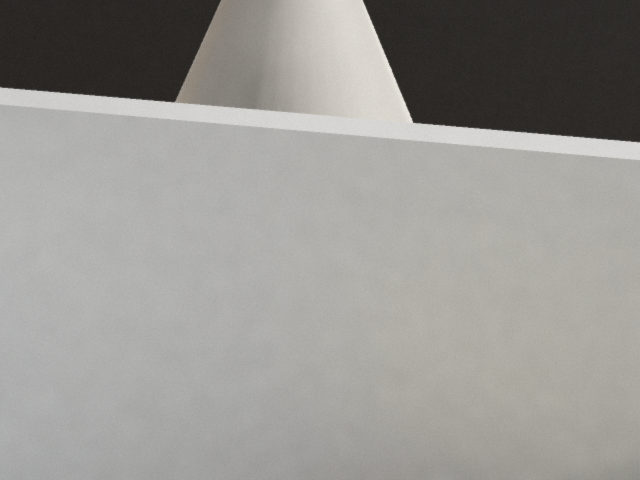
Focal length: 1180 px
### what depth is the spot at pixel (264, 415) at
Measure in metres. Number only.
0.347

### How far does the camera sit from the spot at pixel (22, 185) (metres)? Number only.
0.307

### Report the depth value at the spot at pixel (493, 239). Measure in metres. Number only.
0.300

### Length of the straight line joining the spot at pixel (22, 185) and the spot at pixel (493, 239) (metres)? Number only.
0.123

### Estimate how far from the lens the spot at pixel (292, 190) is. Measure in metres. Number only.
0.298

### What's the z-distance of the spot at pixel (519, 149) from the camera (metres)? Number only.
0.283

